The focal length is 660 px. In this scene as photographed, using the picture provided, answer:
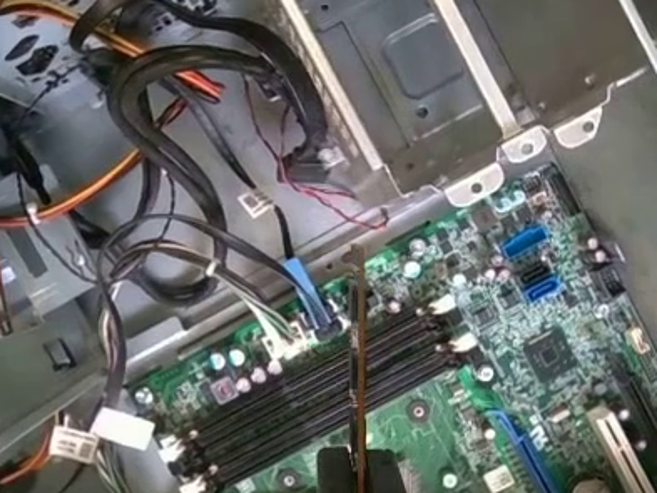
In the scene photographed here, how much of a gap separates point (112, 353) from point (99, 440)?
0.048 m

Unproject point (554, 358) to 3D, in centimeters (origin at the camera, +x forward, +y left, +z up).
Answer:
(33.3, -11.3, -5.6)

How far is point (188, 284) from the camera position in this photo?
0.342 metres

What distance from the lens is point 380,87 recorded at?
343 mm

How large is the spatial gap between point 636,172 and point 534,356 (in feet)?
0.353

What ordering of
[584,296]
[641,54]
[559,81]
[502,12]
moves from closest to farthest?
[641,54], [559,81], [502,12], [584,296]

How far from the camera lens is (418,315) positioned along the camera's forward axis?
0.325m

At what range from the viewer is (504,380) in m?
0.334

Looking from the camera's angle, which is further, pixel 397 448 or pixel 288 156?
pixel 397 448

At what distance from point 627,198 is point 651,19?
4.81 inches

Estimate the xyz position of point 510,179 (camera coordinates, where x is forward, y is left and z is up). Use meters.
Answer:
(0.334, -0.091, 0.033)

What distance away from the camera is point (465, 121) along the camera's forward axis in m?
0.343

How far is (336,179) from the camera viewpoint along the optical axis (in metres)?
0.322

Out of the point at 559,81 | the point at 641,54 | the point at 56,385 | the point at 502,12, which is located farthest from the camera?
the point at 502,12

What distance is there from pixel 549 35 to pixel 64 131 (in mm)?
235

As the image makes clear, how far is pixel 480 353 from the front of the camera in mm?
316

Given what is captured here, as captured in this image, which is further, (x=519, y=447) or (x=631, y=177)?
(x=519, y=447)

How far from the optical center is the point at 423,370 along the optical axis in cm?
32.6

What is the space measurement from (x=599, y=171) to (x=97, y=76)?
0.792 ft

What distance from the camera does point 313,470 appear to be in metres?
0.333

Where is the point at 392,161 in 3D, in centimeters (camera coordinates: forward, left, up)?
(34.1, -3.2, 4.4)

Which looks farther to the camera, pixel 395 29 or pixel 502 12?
pixel 395 29
